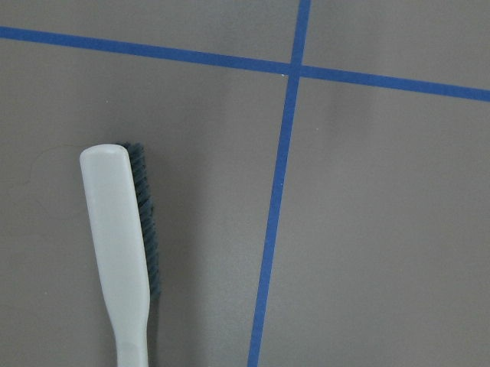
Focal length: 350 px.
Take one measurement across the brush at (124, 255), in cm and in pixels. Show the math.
Real size ≈ 5.6 cm
Edge pixels: (96, 260), (157, 250)
Size in pixels = √((157 - 96)² + (260 - 250)²) = 62 px
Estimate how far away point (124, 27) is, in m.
0.312
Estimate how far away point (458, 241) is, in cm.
32.9
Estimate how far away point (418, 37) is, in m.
0.312
